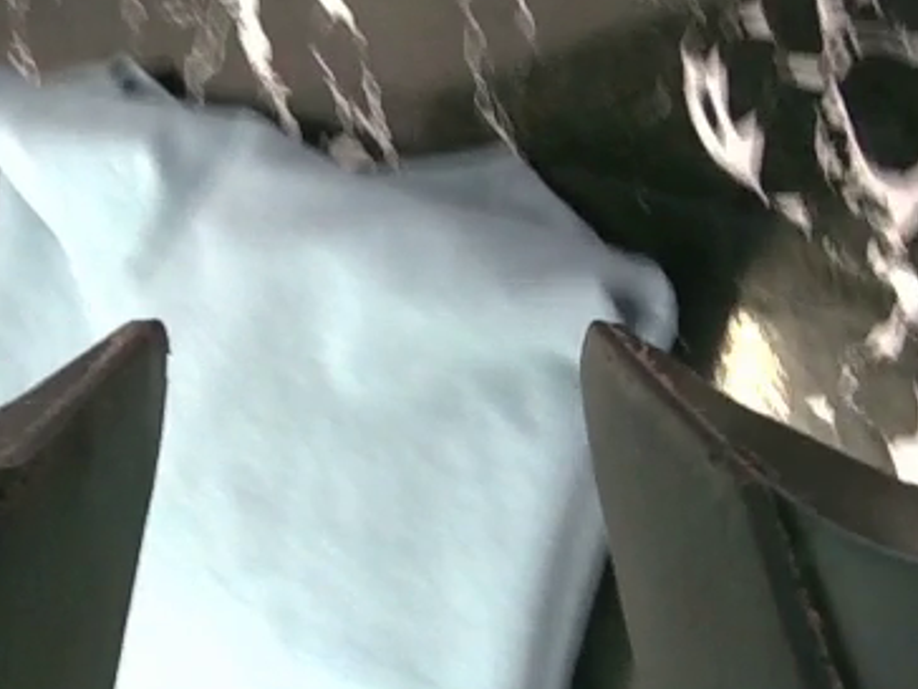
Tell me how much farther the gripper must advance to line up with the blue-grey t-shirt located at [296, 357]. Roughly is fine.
approx. 0.04 meters
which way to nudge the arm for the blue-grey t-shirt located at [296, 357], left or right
left
